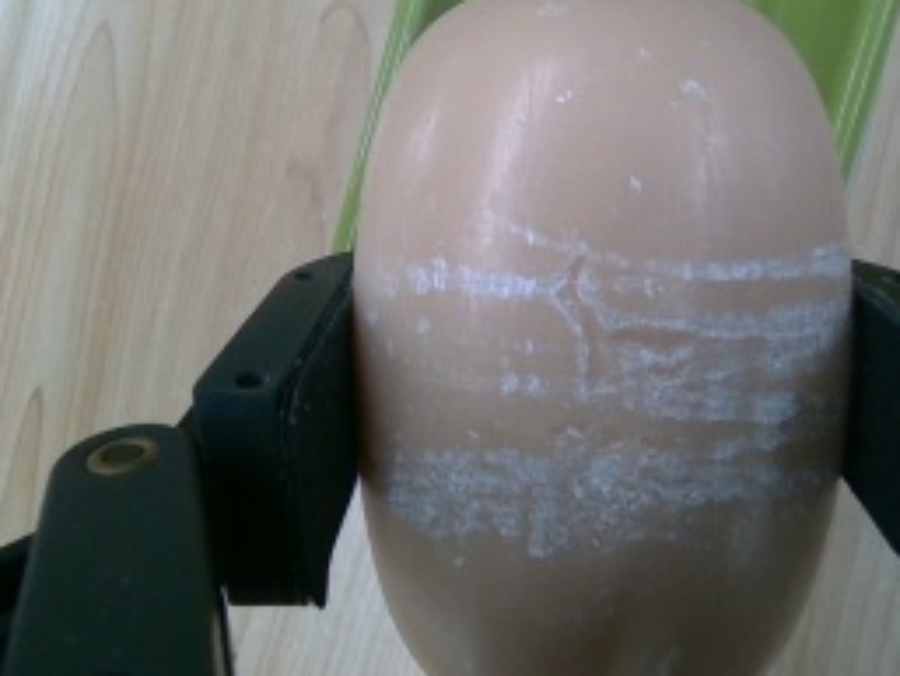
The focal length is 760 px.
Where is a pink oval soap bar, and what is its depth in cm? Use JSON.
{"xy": [604, 257], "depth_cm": 6.9}
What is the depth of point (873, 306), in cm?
8.0
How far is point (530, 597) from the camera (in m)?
0.08
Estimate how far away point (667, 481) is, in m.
0.07
